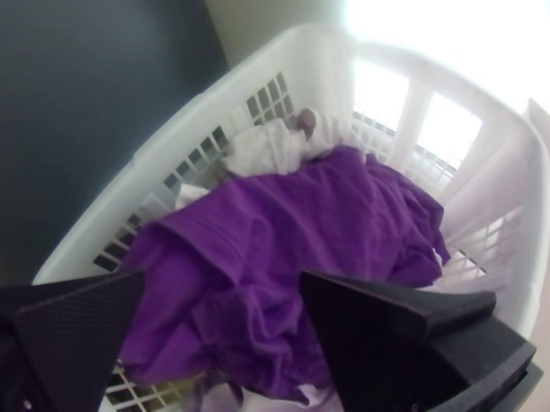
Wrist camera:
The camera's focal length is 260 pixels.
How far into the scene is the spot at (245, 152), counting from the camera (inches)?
12.0 inches

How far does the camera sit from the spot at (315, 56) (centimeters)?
35.8 centimeters

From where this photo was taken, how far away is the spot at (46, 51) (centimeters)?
39.7 centimeters

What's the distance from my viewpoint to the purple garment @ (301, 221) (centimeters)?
22.6 centimeters

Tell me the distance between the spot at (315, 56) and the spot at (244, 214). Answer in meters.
0.294 meters

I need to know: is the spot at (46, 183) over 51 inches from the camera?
no

